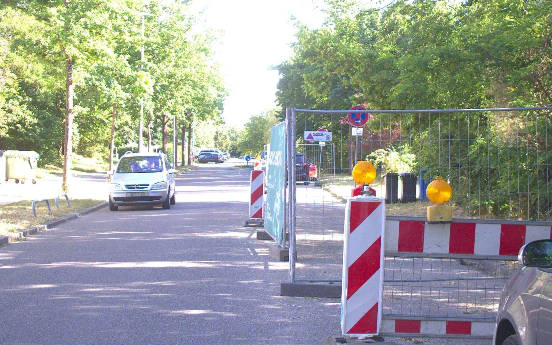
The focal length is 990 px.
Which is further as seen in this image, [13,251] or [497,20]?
[497,20]

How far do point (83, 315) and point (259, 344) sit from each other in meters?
2.28

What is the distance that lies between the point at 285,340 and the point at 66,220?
582 inches

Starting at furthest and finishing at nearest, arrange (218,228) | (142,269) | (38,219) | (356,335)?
(38,219) → (218,228) → (142,269) → (356,335)

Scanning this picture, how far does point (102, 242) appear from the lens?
56.2 ft

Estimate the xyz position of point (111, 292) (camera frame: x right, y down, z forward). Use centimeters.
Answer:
(-178, 135, 1080)

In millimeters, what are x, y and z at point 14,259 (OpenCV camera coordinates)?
(-3789, 1318, 14396)

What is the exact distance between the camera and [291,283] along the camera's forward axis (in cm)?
1061

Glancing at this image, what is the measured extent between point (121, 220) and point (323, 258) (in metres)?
9.12

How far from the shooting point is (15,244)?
1692cm

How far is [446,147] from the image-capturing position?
24.8 meters

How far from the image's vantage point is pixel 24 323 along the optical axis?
9018mm

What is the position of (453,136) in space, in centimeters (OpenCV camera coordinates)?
(399, -71, 2185)

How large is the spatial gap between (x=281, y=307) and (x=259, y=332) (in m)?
1.34

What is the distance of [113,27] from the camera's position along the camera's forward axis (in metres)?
30.1

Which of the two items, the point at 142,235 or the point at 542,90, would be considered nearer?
the point at 542,90

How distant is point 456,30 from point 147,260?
7.95 m

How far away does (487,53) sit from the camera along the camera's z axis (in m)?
16.1

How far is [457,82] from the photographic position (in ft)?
60.8

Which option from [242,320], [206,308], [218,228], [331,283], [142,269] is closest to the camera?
[242,320]

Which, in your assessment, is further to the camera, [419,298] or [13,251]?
[13,251]

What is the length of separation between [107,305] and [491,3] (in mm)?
10832

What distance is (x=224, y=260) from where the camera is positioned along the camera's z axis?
1392 centimetres
